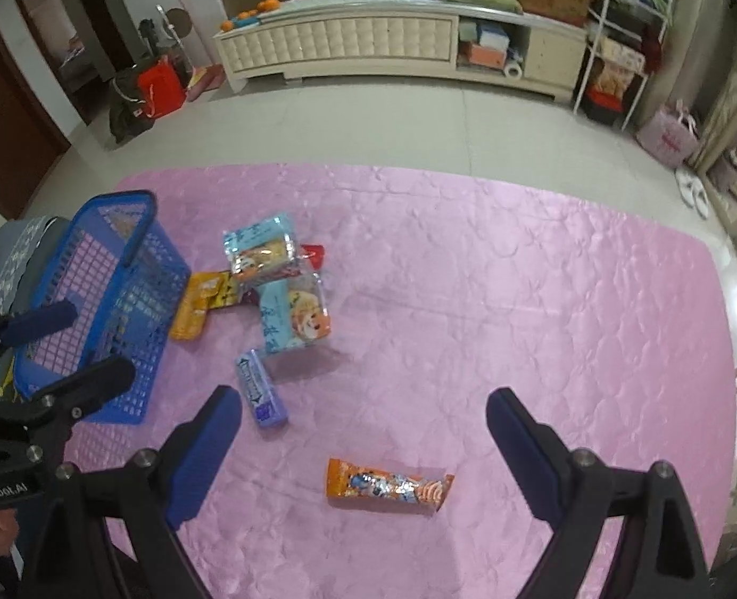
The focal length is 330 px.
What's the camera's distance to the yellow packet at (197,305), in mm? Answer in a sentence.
From the lens, the yellow packet at (197,305) is about 344 mm away.
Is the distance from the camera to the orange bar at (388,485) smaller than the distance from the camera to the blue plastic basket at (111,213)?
Yes.
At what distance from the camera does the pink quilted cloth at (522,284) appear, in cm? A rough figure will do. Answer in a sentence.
The depth of the pink quilted cloth at (522,284) is 33 cm.
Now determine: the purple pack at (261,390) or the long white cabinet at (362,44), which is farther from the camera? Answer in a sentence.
Comparing how far the purple pack at (261,390) and the long white cabinet at (362,44) are from the camera, the farther is the long white cabinet.
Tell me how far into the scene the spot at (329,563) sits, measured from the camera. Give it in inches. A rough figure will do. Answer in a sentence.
The spot at (329,563) has a depth from the camera of 9 in.
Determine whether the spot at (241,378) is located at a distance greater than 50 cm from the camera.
No.
